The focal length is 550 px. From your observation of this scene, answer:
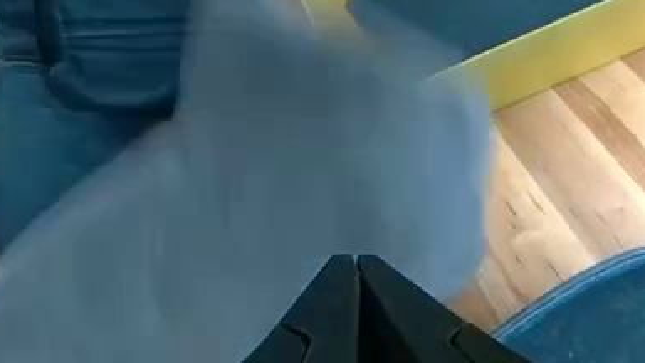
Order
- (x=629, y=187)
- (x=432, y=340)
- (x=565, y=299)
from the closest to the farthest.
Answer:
1. (x=432, y=340)
2. (x=565, y=299)
3. (x=629, y=187)

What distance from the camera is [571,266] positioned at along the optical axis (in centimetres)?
28.4

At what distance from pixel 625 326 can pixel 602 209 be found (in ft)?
0.252

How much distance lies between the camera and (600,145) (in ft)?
1.023

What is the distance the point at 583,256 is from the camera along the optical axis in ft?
0.935

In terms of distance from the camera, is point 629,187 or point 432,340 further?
point 629,187

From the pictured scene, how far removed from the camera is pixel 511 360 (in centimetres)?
6.4

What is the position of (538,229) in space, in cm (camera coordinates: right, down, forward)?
(11.7, 2.6, 29.8)

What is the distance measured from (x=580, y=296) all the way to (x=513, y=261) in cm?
6.4

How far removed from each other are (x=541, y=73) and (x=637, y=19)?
56 millimetres

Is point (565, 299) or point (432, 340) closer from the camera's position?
point (432, 340)

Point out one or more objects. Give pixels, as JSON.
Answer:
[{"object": "blurred grey brim", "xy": [266, 167]}]

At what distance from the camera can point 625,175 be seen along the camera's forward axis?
300 millimetres

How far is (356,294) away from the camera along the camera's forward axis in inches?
3.36

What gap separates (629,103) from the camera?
12.57 inches

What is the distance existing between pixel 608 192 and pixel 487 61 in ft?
0.320

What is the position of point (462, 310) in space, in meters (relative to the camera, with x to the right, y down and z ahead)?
(0.074, 0.068, 0.289)

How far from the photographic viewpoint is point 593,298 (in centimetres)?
23.3
